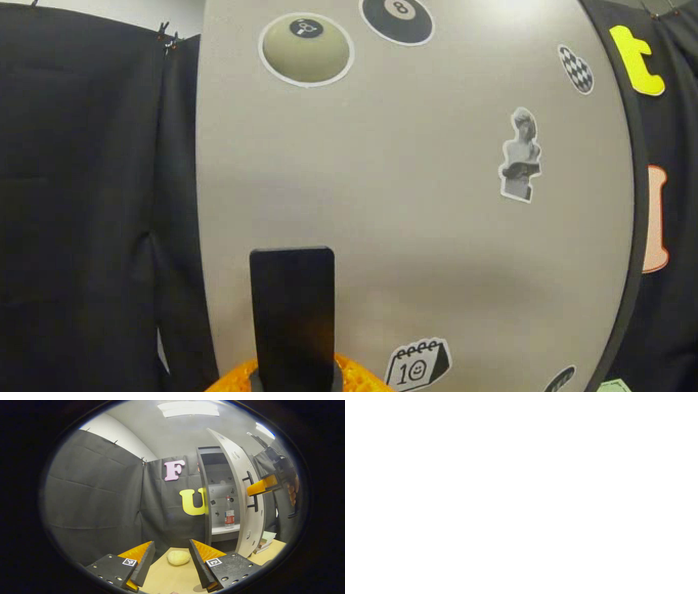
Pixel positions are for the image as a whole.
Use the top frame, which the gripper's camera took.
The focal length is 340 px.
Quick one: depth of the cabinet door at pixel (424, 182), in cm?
~15.6 cm
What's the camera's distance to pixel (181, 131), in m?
~0.498 m
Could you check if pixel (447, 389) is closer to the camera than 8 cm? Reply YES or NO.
NO
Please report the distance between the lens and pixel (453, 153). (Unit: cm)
~16.2 cm
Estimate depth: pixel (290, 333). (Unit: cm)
~10.2 cm
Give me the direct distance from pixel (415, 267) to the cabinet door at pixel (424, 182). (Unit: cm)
~4.7 cm
